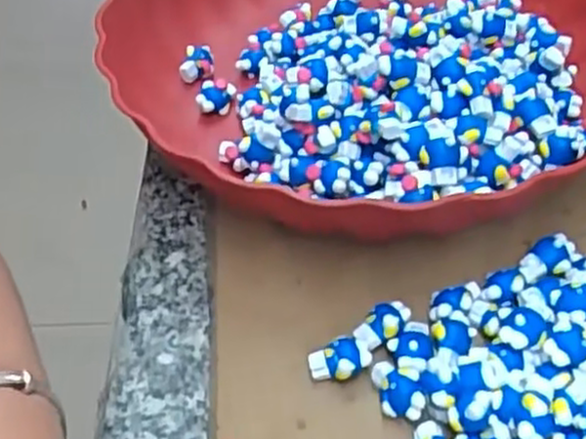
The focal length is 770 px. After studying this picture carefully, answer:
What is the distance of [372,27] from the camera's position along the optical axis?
0.38m

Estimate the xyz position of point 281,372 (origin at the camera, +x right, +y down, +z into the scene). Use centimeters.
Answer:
(-0.4, 5.6, 28.5)

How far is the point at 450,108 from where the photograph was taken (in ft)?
1.02

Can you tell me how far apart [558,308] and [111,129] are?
1.34 meters

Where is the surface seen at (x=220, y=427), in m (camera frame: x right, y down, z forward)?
(-0.026, 0.073, 0.273)

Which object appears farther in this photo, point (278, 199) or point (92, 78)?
point (92, 78)

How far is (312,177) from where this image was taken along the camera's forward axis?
1.003ft

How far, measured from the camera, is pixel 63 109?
4.934 ft

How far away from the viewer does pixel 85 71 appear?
1418 mm

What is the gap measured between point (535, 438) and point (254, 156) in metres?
0.15

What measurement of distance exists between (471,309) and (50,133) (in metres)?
1.40

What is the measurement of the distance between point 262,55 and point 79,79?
113.8cm

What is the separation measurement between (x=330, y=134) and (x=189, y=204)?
73 millimetres

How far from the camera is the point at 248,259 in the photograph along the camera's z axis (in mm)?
320

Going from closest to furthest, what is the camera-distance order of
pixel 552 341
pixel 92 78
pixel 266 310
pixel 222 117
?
pixel 552 341 → pixel 266 310 → pixel 222 117 → pixel 92 78

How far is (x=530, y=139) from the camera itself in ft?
1.03

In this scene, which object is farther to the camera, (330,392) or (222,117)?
(222,117)

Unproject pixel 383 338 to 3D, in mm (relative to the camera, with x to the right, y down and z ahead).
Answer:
(33, 43, 283)

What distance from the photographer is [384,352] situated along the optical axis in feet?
0.93

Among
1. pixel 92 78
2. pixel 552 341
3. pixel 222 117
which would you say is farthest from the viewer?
pixel 92 78

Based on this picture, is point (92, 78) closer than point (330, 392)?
No

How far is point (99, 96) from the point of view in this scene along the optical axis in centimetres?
146.0

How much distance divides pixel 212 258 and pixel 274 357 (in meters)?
0.06
